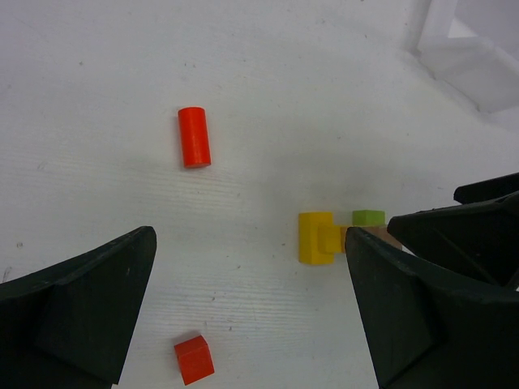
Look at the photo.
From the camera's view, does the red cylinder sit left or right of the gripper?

Left

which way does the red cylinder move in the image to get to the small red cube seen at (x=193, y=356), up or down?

Down

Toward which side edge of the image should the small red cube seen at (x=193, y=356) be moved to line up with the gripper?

Right

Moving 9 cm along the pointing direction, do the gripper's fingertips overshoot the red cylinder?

No

